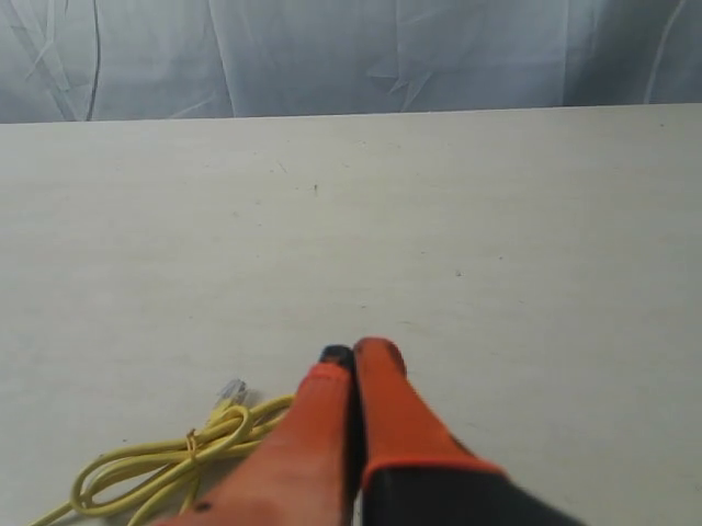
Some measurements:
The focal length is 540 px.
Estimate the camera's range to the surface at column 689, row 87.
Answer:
0.710 meters
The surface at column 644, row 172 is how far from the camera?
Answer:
0.540 meters
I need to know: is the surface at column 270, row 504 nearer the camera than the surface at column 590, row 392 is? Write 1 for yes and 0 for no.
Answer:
1
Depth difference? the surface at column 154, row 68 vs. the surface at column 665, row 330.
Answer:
0.393 meters
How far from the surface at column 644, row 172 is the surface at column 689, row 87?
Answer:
0.263 meters
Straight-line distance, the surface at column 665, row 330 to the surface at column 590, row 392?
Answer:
0.084 meters
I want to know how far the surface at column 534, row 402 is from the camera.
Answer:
0.326 meters
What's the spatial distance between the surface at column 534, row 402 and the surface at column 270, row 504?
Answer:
0.297 meters
